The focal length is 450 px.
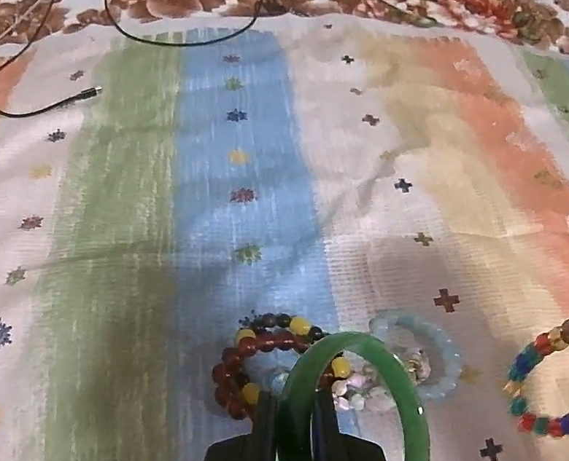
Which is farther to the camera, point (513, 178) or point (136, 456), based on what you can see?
point (513, 178)

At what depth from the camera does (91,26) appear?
56.9 cm

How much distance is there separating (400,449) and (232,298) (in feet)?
0.495

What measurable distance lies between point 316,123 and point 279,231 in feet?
0.485

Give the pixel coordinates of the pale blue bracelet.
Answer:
(421,352)

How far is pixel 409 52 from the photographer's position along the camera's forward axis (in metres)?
0.567

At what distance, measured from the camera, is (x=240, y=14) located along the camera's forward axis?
60.1cm

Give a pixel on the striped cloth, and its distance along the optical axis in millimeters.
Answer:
(138, 224), 343 millimeters

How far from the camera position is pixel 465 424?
9.92 inches

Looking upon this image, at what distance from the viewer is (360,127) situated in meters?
0.443

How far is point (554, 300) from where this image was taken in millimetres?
319

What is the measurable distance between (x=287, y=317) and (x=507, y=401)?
16.4 centimetres

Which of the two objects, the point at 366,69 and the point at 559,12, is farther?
the point at 559,12

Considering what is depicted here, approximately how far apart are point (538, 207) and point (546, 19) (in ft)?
1.823

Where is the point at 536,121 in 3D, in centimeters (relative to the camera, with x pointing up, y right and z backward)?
(15.0, 31.8, -50.0)

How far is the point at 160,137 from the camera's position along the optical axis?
41.2cm

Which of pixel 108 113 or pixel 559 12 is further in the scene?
pixel 559 12

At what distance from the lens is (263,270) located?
0.322m

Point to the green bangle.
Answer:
[379,386]

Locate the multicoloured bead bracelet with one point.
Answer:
(555,386)

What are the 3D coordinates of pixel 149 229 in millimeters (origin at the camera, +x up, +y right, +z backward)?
(3, -105, -341)
